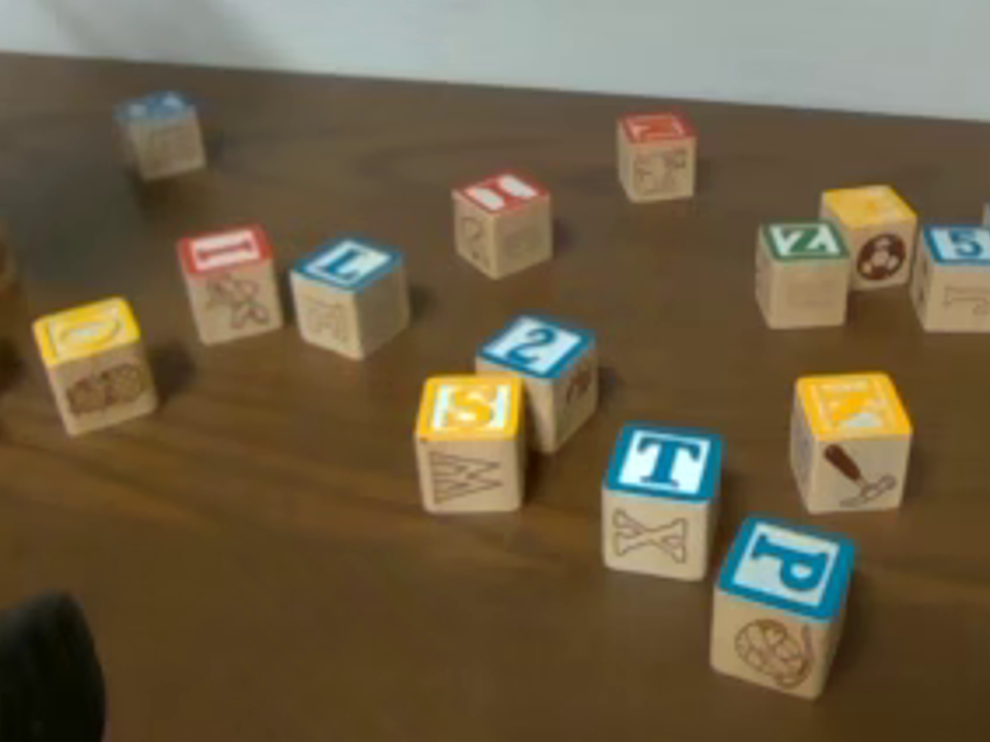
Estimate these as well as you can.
Is the block at pixel <785, 579> too wide to be grasped by fingers that can open only to 2 cm?
[A] No
[B] Yes
Answer:
[B]
How do I get the green-bordered cube at pixel <799, 246> to the location of the block at pixel <785, 579>? Answer in camera directions: left/right, up/down, forward/back.
[A] right: 2.0 cm, up: 8.7 cm, back: 14.1 cm
[B] left: 2.0 cm, down: 8.7 cm, back: 14.1 cm
[C] left: 2.0 cm, up: 8.7 cm, back: 14.1 cm
[D] right: 2.0 cm, down: 8.7 cm, back: 14.1 cm
Answer:
[B]
So the gripper opens to 6 cm. Is the green-bordered cube at pixel <799, 246> too wide for it?
[A] No
[B] Yes
Answer:
[A]
